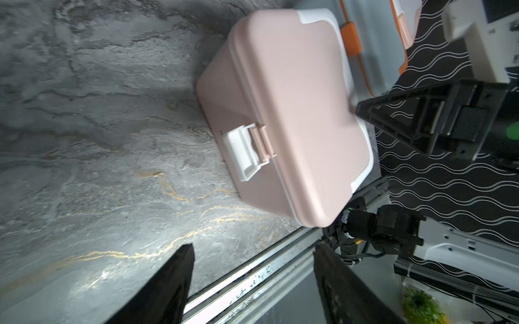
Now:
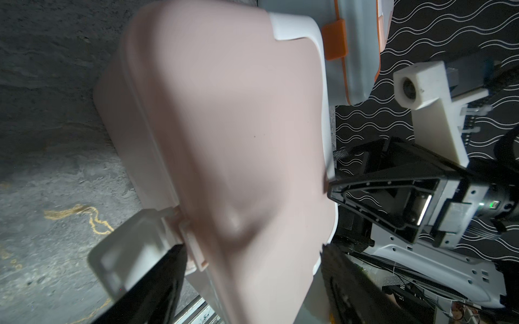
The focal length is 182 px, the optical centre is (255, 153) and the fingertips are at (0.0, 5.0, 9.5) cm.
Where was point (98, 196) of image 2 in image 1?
[166, 166]
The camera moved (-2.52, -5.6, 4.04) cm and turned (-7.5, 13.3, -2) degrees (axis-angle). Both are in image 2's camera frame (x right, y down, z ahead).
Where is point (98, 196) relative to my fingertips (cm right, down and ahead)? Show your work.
Match in image 1: (166, 166)
Lens distortion: small
Without the rotation = (166, 166) rotated by (7.5, -13.3, 2) degrees = (106, 138)
Parallax in y = 138 - 196 = -58 px
Pixels from centre = 138 - 153 = -15 px
Depth = (focal length × move down - pixels from centre × move ahead) / parallax = (182 × (-5.6) - (-15) × 4.04) / (-58) = (-1019.2 - (-60.6)) / (-58) = -958.6 / (-58) = 16.5 cm
Right of the camera ≈ -14.3 cm
Down from the camera ≈ 3.7 cm
Offset = (right, down, depth) - fingertips = (-14.3, 3.7, 16.5) - (0.0, 5.0, 9.5) = (-14.3, -1.3, 7.0) cm
Is that point where the fingertips would close? no
